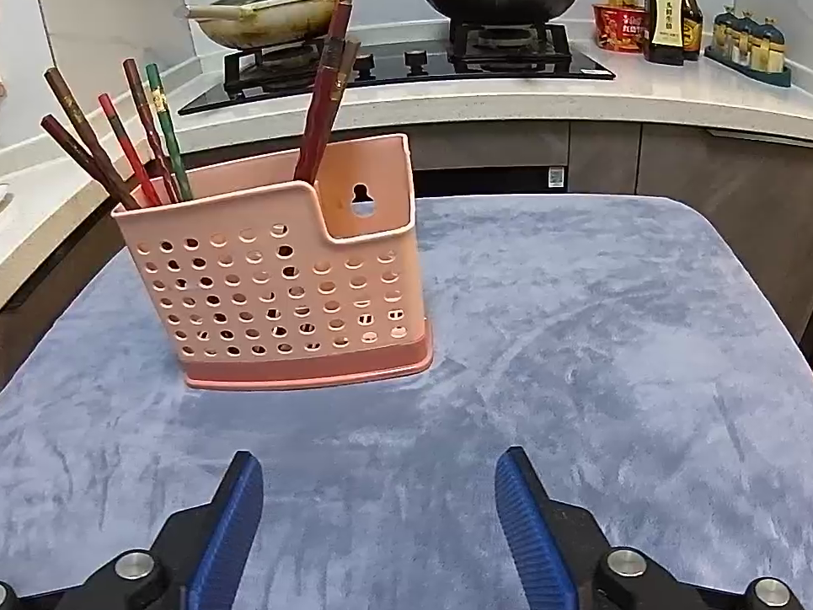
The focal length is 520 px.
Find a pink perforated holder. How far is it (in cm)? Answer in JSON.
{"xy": [275, 282], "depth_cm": 30.7}
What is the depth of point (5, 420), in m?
0.369
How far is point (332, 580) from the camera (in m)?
0.242
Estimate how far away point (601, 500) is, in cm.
25.1
